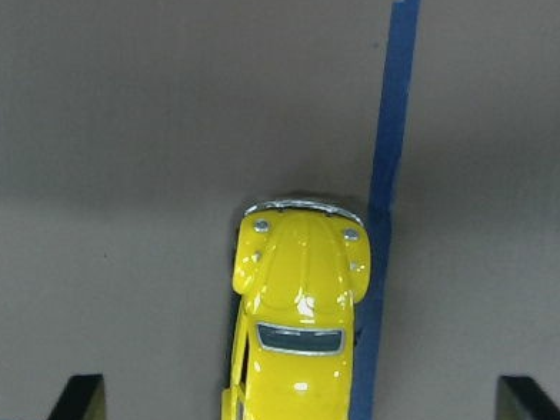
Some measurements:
**Alignment to the yellow beetle car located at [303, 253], two components please: lateral and vertical. Use a full sentence.**
The in-plane displacement between the gripper axis and the yellow beetle car amounts to 0.7 centimetres right and 1.7 centimetres up.

**how far is the yellow beetle car in front of gripper along the direction its pointing
Use a full sentence.**
For the fingertips to be even with the yellow beetle car, the arm must advance 6.5 centimetres.

